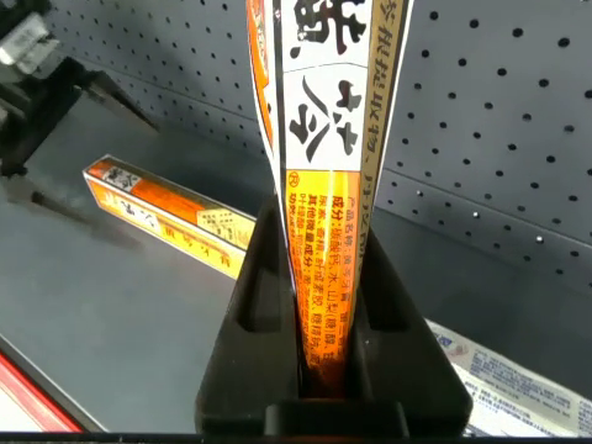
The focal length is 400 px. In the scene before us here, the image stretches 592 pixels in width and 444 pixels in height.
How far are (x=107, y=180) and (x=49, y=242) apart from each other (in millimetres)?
101

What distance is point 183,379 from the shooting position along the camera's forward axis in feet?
1.039

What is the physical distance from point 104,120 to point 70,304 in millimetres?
260

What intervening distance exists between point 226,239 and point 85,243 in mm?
172

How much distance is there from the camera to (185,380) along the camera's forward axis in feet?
1.037

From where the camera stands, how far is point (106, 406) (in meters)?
0.301

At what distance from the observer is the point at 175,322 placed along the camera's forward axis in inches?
13.75

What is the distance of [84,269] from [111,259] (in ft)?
0.086

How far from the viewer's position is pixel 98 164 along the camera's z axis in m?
0.386

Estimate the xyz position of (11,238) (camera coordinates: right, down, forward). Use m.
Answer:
(-0.297, 0.017, 0.408)

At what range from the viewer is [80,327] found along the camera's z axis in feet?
1.129

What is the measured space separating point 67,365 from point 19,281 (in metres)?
0.112

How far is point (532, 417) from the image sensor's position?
0.238 metres

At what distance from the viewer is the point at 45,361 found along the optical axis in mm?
323

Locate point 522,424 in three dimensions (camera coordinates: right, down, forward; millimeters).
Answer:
(134, 121, 243)

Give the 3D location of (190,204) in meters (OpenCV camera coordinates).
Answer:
(-0.093, -0.016, 0.352)

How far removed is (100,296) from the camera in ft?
1.196
